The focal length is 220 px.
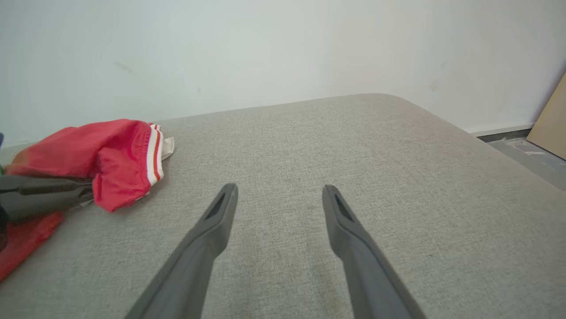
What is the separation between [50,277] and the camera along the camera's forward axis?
0.503 ft

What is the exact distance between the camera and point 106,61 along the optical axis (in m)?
0.50

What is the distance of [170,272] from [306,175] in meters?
0.18

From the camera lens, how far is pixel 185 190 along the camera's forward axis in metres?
0.22

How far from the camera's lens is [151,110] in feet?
1.91

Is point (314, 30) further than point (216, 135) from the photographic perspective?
Yes

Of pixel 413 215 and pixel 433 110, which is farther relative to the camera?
pixel 433 110

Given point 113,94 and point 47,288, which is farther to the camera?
point 113,94

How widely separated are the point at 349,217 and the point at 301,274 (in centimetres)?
8.4

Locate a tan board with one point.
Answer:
(551, 121)

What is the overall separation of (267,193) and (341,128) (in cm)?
15.9

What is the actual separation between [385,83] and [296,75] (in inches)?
11.07

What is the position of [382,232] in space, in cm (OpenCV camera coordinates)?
(8.1, 5.9, 17.2)

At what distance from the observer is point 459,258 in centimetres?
15.3

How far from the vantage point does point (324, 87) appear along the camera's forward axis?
2.052 feet

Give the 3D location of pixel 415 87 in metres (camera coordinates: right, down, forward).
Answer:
(0.428, -0.224, 0.677)

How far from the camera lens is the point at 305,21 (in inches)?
20.64

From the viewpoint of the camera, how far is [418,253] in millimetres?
157
